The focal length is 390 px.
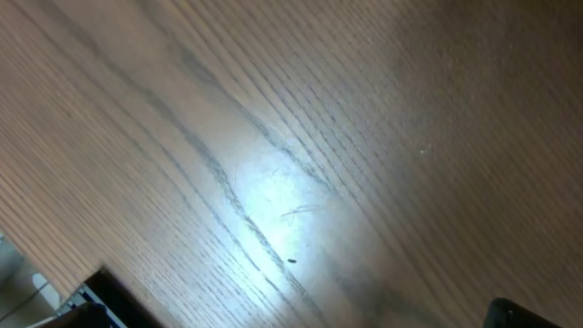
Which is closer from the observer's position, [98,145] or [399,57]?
[399,57]

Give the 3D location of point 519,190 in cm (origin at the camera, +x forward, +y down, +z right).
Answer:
(23.5, 1.6, 13.6)

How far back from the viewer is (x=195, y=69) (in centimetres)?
26.4

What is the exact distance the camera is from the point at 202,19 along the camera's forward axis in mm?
254

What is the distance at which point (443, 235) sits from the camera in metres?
0.253

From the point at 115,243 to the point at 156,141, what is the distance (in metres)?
0.102

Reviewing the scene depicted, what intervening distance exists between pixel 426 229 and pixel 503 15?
13.1 centimetres

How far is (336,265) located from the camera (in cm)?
27.7

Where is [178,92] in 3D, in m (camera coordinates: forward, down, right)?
(0.271, -0.049, -0.078)

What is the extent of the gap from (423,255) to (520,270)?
59 mm

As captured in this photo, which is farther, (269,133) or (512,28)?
(269,133)

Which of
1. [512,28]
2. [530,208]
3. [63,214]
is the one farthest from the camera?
[63,214]

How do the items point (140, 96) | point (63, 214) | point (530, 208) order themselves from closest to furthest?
point (530, 208)
point (140, 96)
point (63, 214)

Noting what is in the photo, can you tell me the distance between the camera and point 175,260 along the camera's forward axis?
0.311 m

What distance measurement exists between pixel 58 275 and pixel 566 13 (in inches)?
16.55

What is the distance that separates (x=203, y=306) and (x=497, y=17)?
0.942 feet

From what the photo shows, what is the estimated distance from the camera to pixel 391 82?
0.777 ft

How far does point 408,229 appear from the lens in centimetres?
25.8

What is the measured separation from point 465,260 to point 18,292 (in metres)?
1.752

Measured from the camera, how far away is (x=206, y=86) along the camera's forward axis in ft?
0.870

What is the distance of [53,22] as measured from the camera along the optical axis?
28.0 centimetres

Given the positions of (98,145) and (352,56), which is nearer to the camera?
(352,56)

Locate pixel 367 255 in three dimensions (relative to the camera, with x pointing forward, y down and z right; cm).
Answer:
(27.0, 6.4, 5.2)
